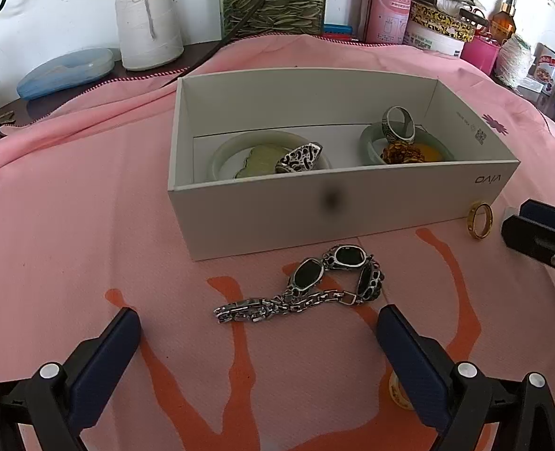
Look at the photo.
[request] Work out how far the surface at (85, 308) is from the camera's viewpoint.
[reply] 10.9 cm.
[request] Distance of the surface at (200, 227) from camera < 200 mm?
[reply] Yes.
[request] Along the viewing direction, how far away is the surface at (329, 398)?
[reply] 9.6 cm.
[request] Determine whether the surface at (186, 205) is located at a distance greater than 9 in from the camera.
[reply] No.
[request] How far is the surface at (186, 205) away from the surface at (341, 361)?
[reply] 8.5 cm.
